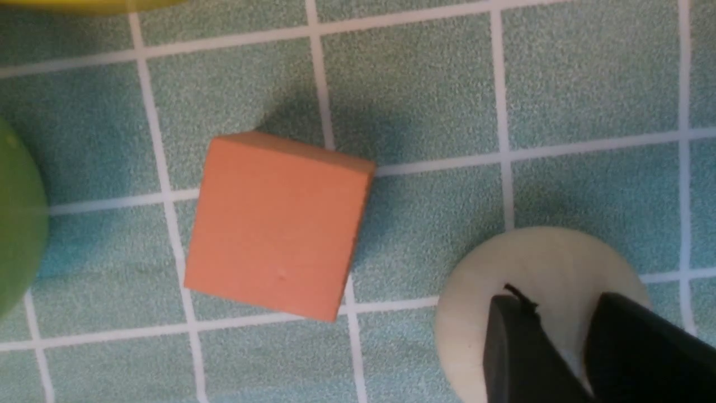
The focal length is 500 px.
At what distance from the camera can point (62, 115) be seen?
0.466 ft

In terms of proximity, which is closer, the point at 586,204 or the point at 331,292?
the point at 331,292

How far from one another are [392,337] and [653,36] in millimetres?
109

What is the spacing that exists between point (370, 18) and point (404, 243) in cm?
6.2

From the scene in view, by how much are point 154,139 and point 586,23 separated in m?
0.121

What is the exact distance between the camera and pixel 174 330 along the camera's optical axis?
0.152 m

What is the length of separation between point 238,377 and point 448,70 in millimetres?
109

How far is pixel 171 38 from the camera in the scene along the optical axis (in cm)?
13.8

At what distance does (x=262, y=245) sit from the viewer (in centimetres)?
11.1

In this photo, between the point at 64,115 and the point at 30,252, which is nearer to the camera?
the point at 30,252

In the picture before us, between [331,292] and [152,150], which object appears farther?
[152,150]

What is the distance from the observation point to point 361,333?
0.494 feet

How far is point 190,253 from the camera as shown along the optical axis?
0.369 feet

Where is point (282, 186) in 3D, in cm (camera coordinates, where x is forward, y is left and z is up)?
(10.8, 1.7, 0.5)

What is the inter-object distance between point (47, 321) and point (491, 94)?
0.146 metres

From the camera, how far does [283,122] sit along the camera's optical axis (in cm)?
14.0

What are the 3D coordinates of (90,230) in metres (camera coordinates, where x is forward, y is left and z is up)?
(0.147, 0.078, -0.007)

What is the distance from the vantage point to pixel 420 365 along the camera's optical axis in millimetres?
152

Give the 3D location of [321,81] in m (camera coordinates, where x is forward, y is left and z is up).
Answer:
(0.138, 0.011, 0.035)

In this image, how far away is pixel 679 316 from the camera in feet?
0.481

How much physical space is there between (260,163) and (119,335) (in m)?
0.083
